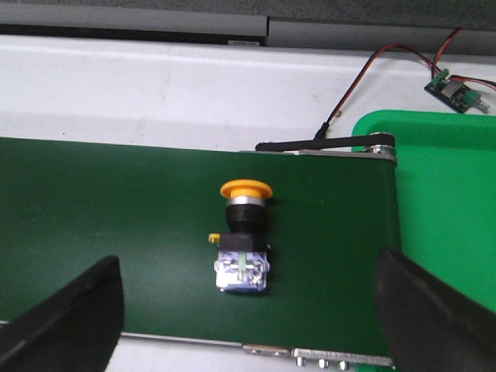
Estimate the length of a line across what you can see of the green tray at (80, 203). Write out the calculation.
Actual size: about 14.2 cm
Edge pixels: (190, 337), (202, 151)
Size in the image = sqrt((202 - 190)^2 + (337 - 151)^2) = 186 px
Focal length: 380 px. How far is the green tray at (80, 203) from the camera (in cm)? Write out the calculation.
Distance from the camera = focal length * actual size / size in the image = 380 * 14.2 / 186 = 29.0 cm
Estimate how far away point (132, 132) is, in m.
0.408
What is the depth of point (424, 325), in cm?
8.6
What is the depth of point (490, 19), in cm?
37.8
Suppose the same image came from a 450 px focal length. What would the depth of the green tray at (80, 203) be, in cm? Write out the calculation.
Distance from the camera = focal length * actual size / size in the image = 450 * 14.2 / 186 = 34.4 cm
